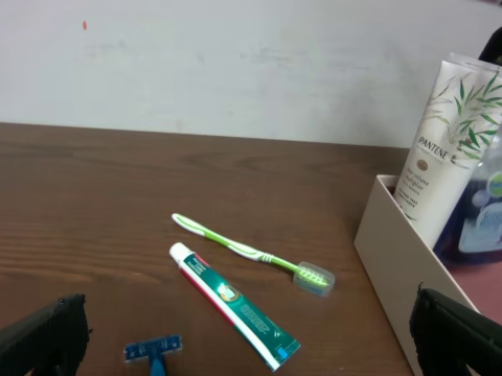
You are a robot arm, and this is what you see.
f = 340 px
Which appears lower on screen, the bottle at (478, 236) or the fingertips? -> the fingertips
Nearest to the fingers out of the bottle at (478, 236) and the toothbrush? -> the toothbrush
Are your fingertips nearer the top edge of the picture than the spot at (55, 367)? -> yes
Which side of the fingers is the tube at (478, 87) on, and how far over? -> 17.1 cm to the right
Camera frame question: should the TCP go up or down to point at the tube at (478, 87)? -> up
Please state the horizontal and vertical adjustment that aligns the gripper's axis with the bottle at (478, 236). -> 21.8 cm to the right and 10.4 cm down
